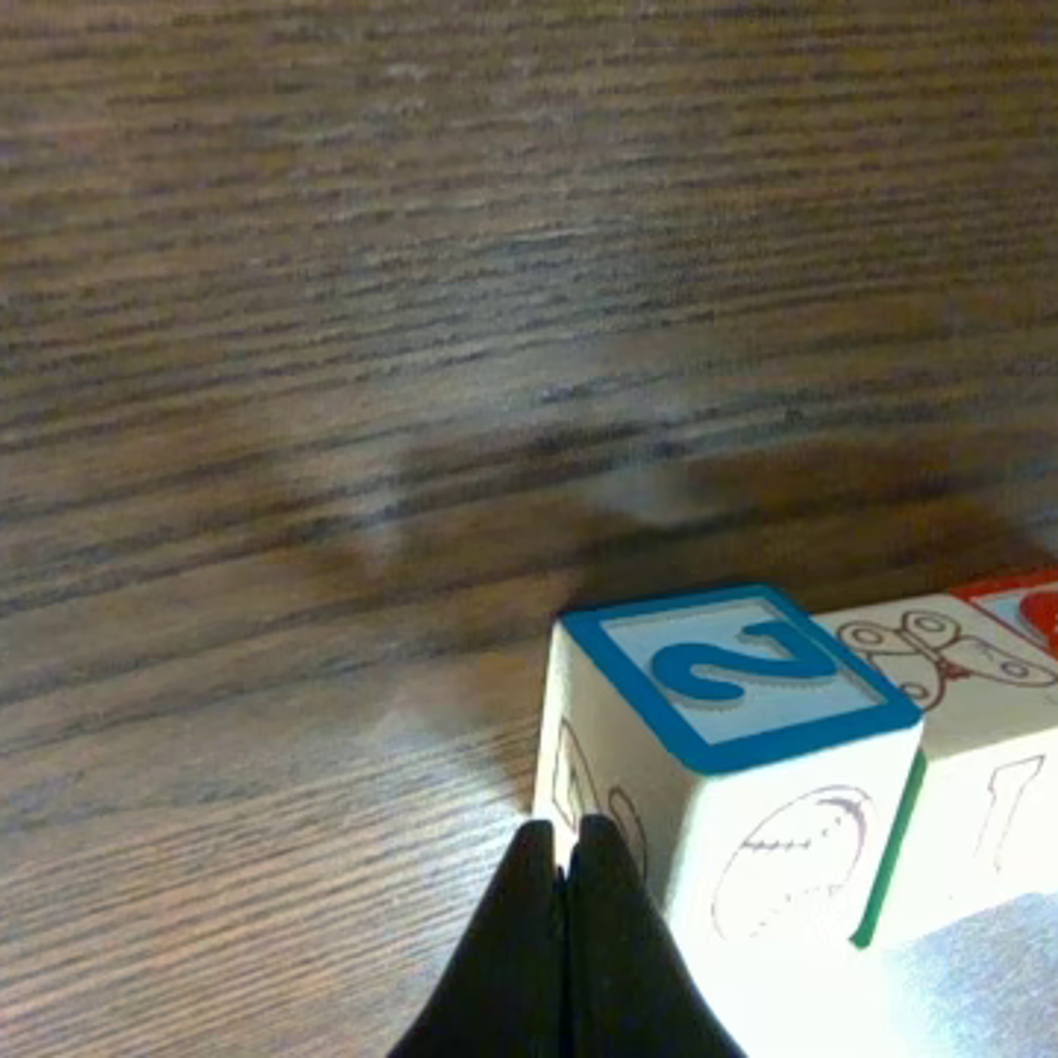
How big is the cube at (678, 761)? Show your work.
Real size ≈ 4.1 cm
Edges: (542, 746), (904, 787)
Size in the image = √((904 - 542)² + (787 - 746)²) = 364 px
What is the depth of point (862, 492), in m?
0.12
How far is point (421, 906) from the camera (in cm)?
11.9
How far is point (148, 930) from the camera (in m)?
0.10
